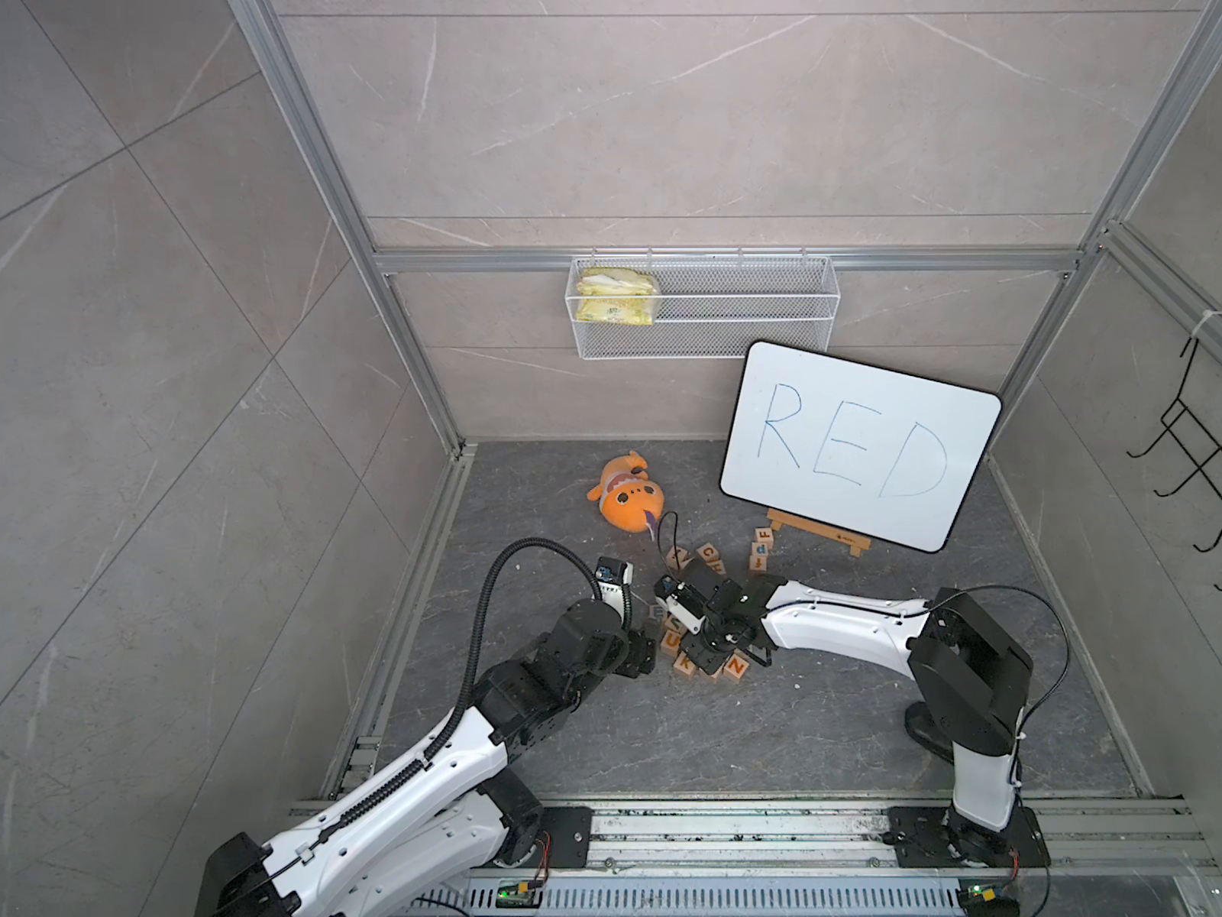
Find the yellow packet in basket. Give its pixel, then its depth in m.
(622, 297), 0.894 m
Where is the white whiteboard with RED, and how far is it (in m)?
(815, 437), 0.973 m
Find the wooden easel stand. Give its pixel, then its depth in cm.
(857, 543), 101.0 cm
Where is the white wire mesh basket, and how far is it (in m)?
(649, 304), 0.894 m
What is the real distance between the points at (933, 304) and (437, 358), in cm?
95.9
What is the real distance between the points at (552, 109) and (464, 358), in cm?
50.0
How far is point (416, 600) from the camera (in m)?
1.013
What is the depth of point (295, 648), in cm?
78.5
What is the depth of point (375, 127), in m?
0.798
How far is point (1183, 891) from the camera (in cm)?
71.6
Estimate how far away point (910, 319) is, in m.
1.046
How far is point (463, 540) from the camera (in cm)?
108.4
